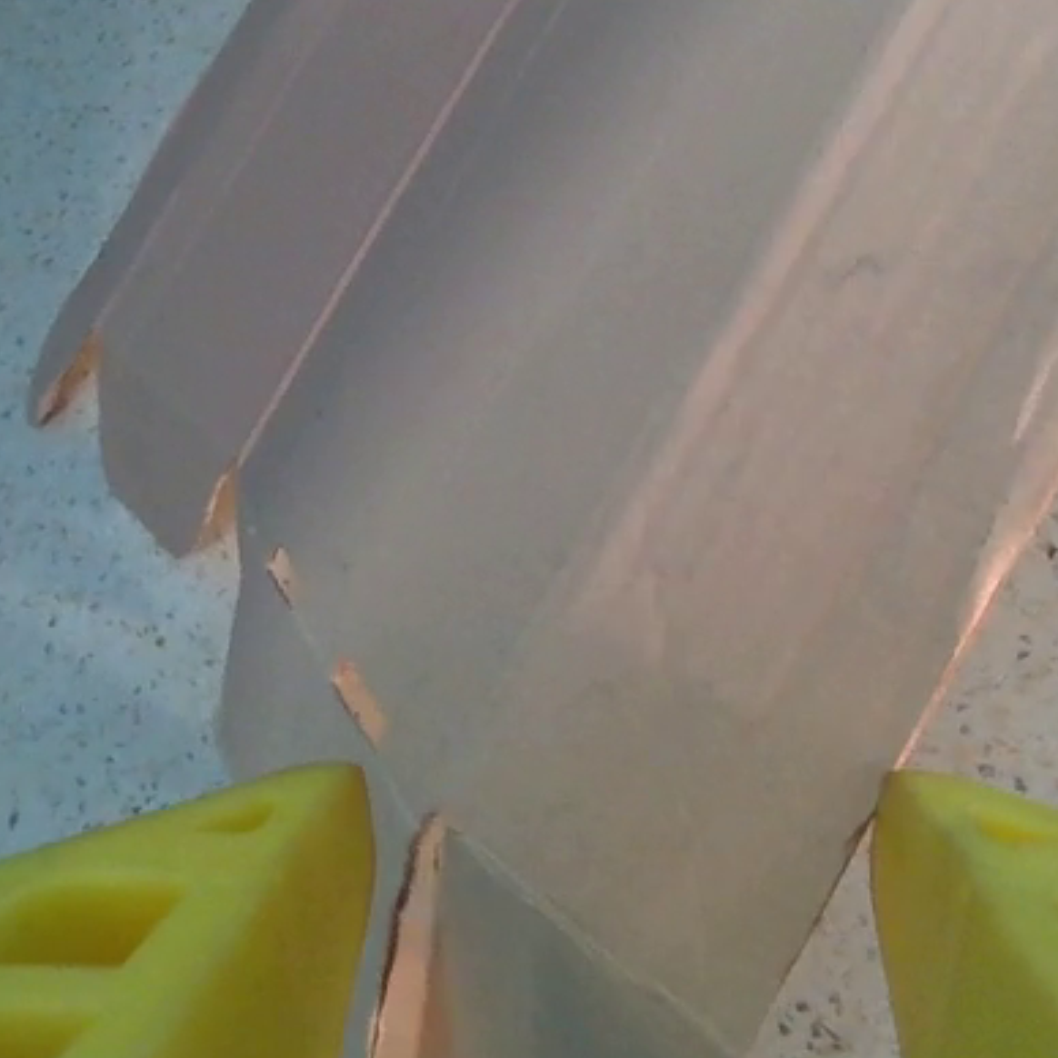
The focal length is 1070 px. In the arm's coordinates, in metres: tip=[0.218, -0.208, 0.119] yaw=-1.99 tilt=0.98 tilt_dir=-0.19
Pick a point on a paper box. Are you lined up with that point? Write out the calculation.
Paper box: at (912, 36)
Where the gripper would land, going straight down: (619, 827)
Error right in the image ≈ 0.034 m
Error up in the image ≈ 0.063 m
Image right, in the arm's axes = (cos(yaw), sin(yaw)) = (cos(-1.99), sin(-1.99)) = (-0.407, -0.913)
Image up, in the arm's axes = (-sin(yaw), cos(yaw)) = (0.913, -0.407)
Move = error right · image right + error up · image up = 0.034 · (-0.407, -0.913) + 0.063 · (0.913, -0.407) = (0.044, -0.057) m
Target = tip + move = (0.218, -0.208) + (0.044, -0.057) = (0.262, -0.265) m
Length of the move = √(0.044² + (-0.057)²) = 0.072 m
Lined up (within 0.02 m)? 0.072 ≥ 0.02, so no
